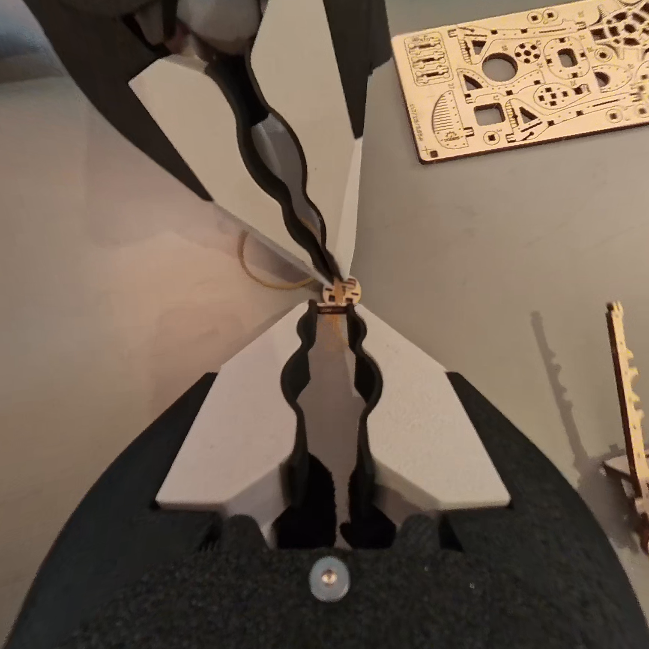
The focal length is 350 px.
Question: Quick one: depth of the upright toothed strip @ 627,393?
(1) 27.9 centimetres (2) 13.8 centimetres (3) 56.6 centimetres (4) 114.9 centimetres
Answer: (2)

Question: depth of the laser-cut plywood sheet @ 547,77
(1) 21.0 centimetres (2) 31.5 centimetres
Answer: (1)

Question: the depth at the spot at 133,157?
(1) 22.0 centimetres (2) 39.7 centimetres (3) 12.2 centimetres (4) 71.8 centimetres
Answer: (1)

